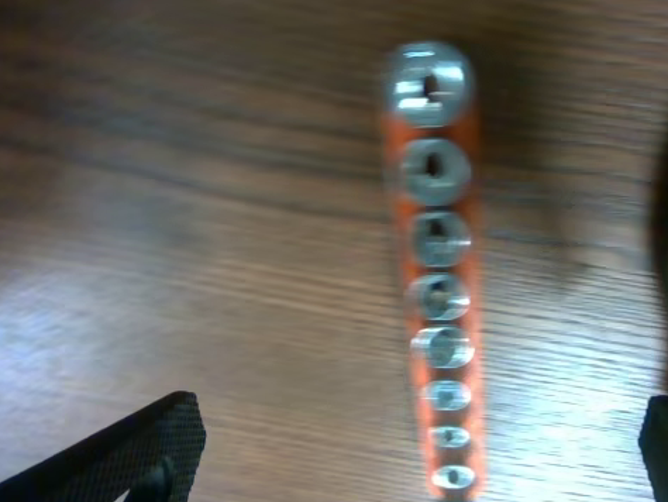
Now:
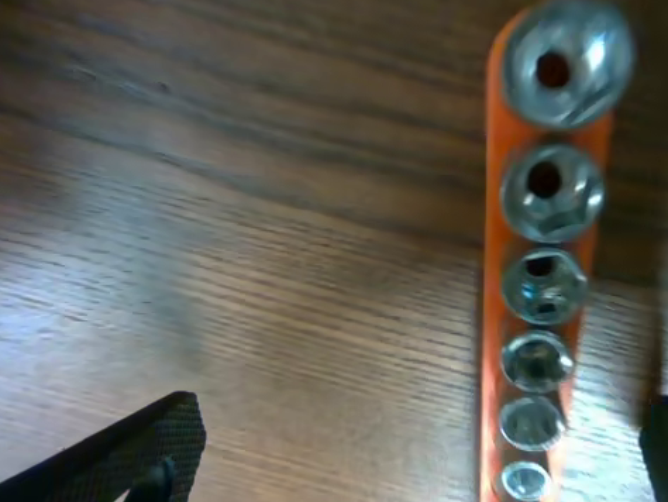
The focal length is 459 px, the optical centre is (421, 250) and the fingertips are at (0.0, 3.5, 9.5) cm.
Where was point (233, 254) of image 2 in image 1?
[212, 247]
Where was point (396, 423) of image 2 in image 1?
[352, 378]
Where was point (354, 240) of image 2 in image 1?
[304, 227]
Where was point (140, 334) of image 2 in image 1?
[139, 322]
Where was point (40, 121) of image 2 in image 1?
[52, 155]
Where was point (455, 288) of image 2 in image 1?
[385, 258]
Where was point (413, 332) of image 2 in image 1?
[357, 297]
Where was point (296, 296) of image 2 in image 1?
[263, 277]
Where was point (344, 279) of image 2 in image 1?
[299, 260]
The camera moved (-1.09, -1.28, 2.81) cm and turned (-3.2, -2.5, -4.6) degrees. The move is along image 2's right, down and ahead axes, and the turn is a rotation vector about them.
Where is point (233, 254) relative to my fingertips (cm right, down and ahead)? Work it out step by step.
In image 1: (212, 247)
Lens distortion: small
With the camera's turn undone = (212, 247) rotated by (3.2, 2.5, 4.6) degrees = (237, 206)
Disparity in y = 206 - 254 = -48 px
Pixels from centre = 206 - 250 = -44 px
Depth = (focal length · move down - pixels from centre · move ahead) / disparity = (459 · (-1.28) - (-44) · 2.81) / (-48) = (-587.52 - (-123.64)) / (-48) = -463.88 / (-48) = 9.7 cm
Right of the camera = (x - centre x) · depth / focal length = (233 - 421) · 9.7 / 459 = -4.0 cm
Down from the camera = (y - centre y) · depth / focal length = (254 - 250) · 9.7 / 459 = 0.1 cm
Offset = (right, down, depth) - fingertips = (-4.0, 0.1, 9.7) - (0.0, 3.5, 9.5) = (-4.0, -3.4, 0.2) cm
Would the fingertips close on that exact spot? no
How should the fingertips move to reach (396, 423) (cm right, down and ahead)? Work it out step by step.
In image 1: (352, 378)
Lens distortion: small
With the camera's turn undone = (352, 378) rotated by (3.2, 2.5, 4.6) degrees = (364, 345)
Disparity in y = 345 - 423 = -78 px
Pixels from centre = 345 - 250 = 95 px
Depth = (focal length · move down - pixels from centre · move ahead) / disparity = (459 · (-1.28) - 95 · 2.81) / (-78) = (-587.52 - 266.95) / (-78) = -854.47 / (-78) = 11.0 cm
Right of the camera = (x - centre x) · depth / focal length = (396 - 421) · 11.0 / 459 = -0.6 cm
Down from the camera = (y - centre y) · depth / focal length = (423 - 250) · 11.0 / 459 = 4.1 cm
Offset = (right, down, depth) - fingertips = (-0.6, 4.1, 11.0) - (0.0, 3.5, 9.5) = (-0.6, 0.6, 1.5) cm
Would the fingertips close on that exact spot? maybe
